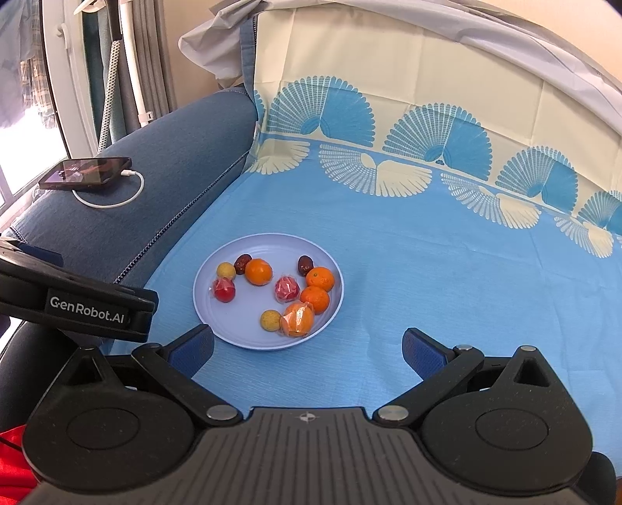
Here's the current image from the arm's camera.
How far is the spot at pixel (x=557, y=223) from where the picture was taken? 530mm
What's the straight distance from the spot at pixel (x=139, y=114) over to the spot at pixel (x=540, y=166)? 1168mm
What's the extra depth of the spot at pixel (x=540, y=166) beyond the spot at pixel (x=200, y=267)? 121mm
